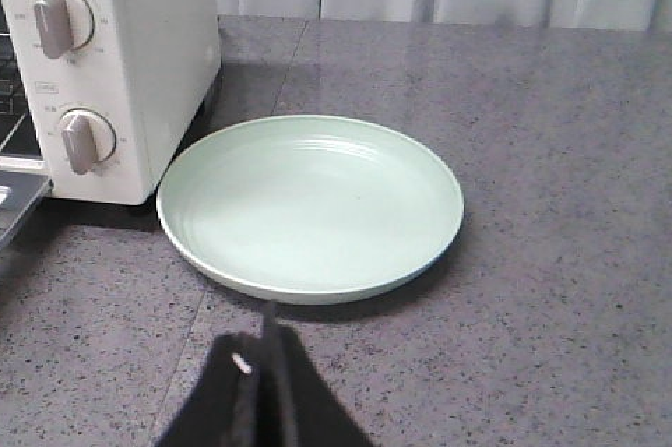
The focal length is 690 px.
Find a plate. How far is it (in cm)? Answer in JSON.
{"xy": [294, 208], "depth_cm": 47.0}
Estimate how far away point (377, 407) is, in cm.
34.3
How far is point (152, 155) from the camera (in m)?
0.438
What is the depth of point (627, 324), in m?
0.380
